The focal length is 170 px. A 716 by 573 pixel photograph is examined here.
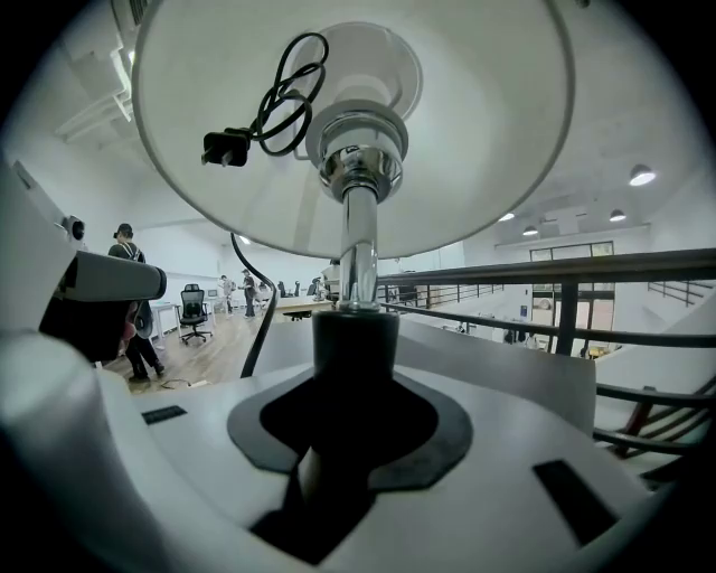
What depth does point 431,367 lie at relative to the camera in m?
0.406

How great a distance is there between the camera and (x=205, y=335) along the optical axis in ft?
10.023

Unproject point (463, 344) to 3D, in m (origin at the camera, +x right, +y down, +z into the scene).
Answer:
(0.369, 0.206, 0.513)

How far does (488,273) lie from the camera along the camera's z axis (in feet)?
1.911

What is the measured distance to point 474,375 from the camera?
332 millimetres

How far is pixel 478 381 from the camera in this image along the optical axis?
30.9 cm

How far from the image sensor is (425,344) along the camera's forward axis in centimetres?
56.3

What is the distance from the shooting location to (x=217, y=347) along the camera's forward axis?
252.4 centimetres

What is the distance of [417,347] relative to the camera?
54.0cm

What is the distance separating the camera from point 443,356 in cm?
45.5
